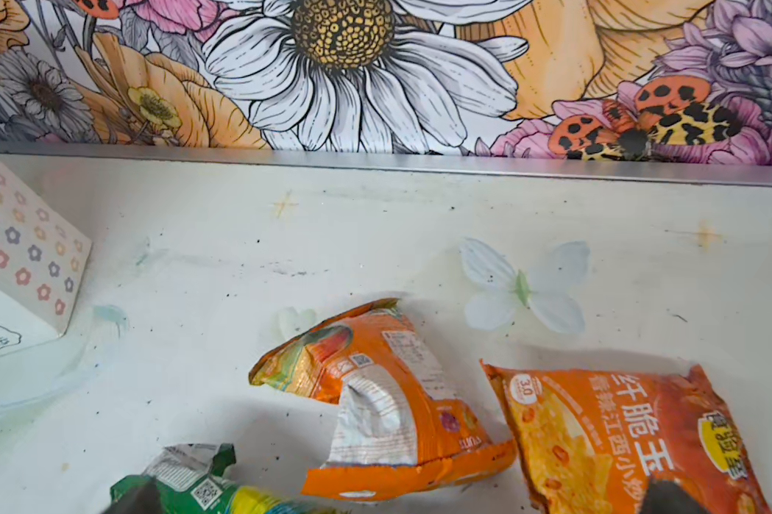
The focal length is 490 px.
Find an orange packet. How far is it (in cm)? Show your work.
Location: (412, 442)
Edges: (335, 316), (419, 491)
Size in the image = sqrt((419 - 335)^2 + (491 - 316)^2) = 194 px
Real size: about 11.1 cm
Distance = focal length * real size / size in the image = 490 * 11.1 / 194 = 28.0 cm
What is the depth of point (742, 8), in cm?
34.7
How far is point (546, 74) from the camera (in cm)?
42.5
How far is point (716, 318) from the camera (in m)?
0.344
